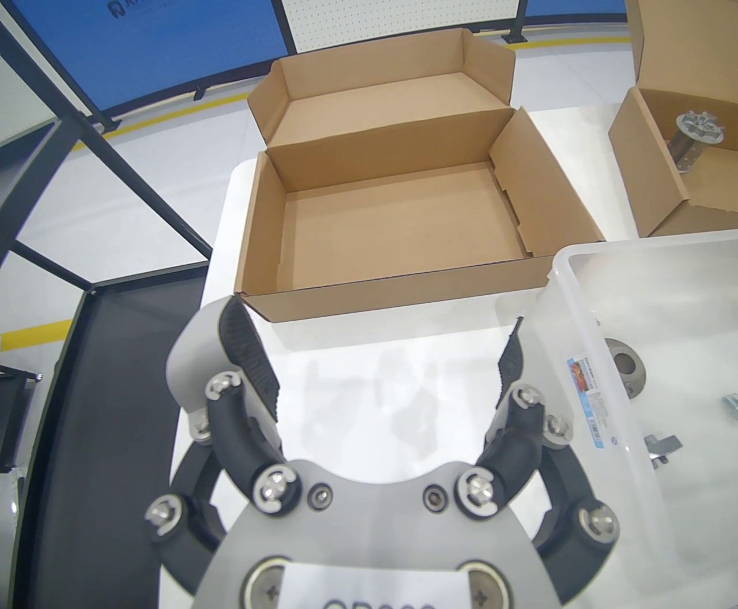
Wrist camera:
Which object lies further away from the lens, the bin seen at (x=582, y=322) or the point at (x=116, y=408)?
The point at (x=116, y=408) is deeper.
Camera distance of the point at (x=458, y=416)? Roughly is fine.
Around 240 millimeters.
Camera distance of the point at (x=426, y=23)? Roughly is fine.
The depth is 1422 millimeters.
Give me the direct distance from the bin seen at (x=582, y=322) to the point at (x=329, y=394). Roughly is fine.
Looks like 208 millimeters.
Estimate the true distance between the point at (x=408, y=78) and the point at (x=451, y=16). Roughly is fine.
~1615 millimeters
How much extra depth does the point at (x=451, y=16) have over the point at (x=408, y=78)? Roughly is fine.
I'd say 967 millimeters.
